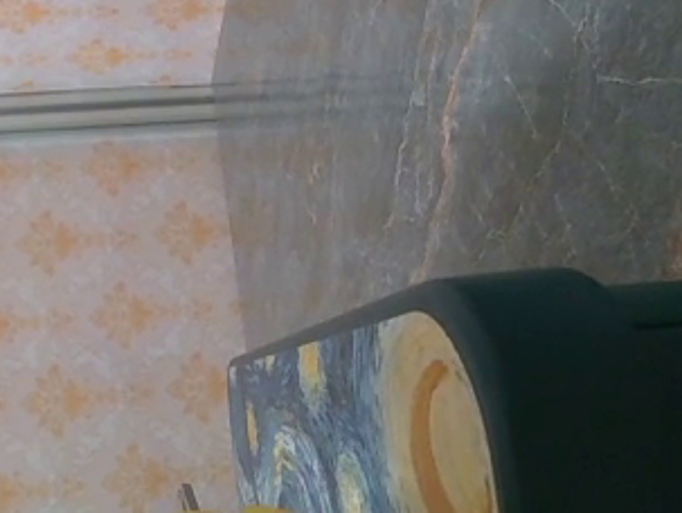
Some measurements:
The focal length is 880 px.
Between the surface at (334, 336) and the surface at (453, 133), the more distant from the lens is the surface at (453, 133).
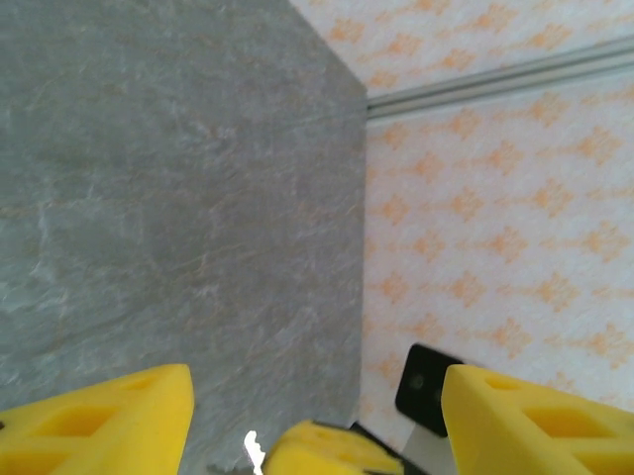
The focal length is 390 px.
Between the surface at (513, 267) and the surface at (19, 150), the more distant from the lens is the surface at (513, 267).
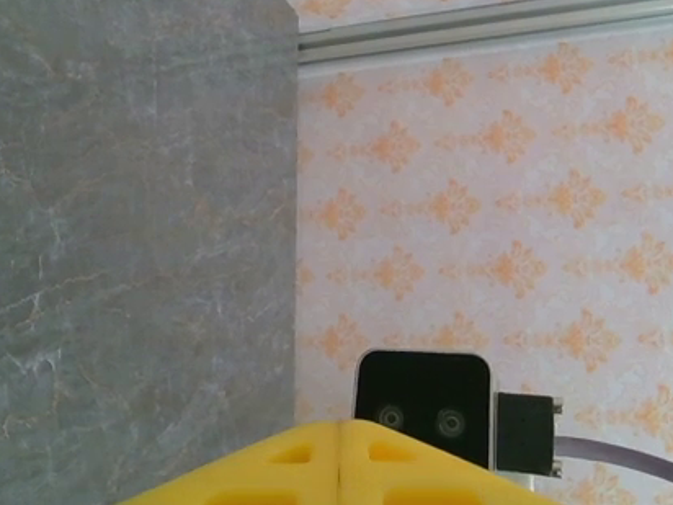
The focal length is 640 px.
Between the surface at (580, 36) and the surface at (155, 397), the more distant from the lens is the surface at (580, 36).
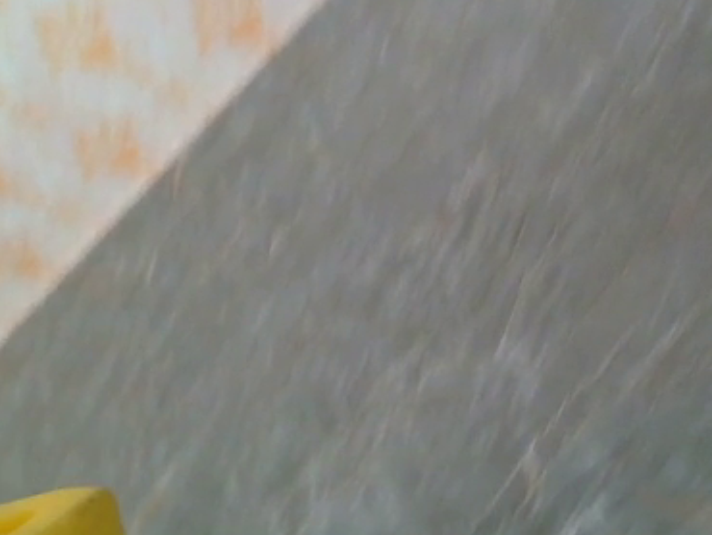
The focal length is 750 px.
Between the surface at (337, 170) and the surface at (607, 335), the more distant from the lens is the surface at (337, 170).
